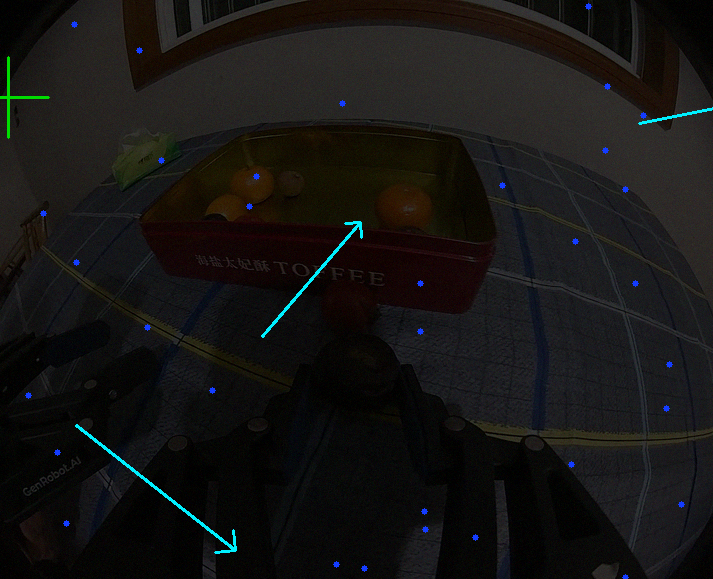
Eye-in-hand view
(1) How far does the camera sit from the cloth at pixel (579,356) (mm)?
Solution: 128
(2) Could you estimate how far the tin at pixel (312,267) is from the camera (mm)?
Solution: 146
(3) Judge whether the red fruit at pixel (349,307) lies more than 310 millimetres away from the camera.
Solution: no
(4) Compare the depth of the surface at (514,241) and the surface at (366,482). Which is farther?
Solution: surface at (514,241)
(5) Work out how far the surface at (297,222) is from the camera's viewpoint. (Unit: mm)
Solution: 214
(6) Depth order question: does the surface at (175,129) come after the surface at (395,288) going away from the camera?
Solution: yes
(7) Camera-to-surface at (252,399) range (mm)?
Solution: 124
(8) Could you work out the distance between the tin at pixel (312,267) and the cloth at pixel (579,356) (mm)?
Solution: 174
